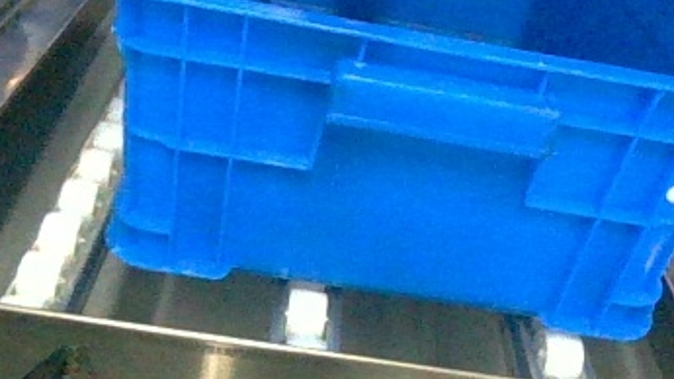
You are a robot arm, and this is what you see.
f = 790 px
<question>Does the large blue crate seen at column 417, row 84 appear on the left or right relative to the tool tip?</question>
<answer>right</answer>
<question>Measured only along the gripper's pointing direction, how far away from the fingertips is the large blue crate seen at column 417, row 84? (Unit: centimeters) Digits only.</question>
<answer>24.6</answer>
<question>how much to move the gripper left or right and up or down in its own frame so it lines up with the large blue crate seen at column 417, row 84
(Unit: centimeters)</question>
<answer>right: 2.5 / down: 7.0</answer>
